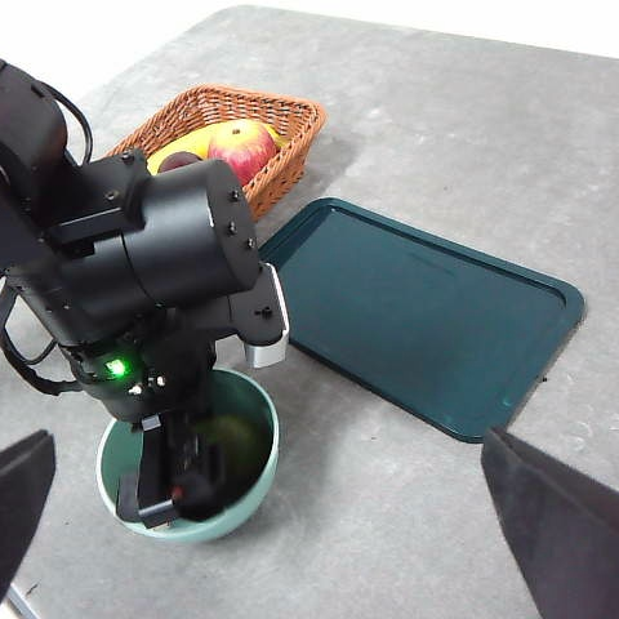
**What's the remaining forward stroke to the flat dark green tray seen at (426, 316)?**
33.0 centimeters from the fingertips.

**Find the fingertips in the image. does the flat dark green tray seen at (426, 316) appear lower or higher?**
The flat dark green tray seen at (426, 316) is higher in the image.

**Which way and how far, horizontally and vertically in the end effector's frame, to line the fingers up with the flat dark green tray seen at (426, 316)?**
The gripper should go 12.7 centimeters right and 10.4 centimeters down.

